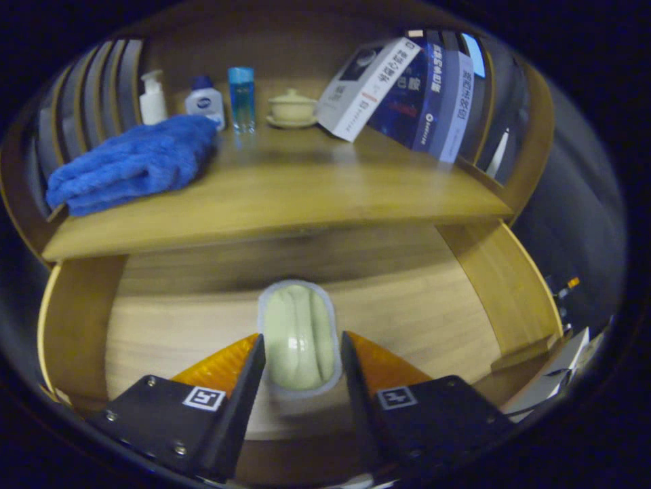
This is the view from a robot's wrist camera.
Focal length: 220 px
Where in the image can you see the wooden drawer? [410, 319]
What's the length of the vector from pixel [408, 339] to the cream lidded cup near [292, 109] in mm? 380 mm
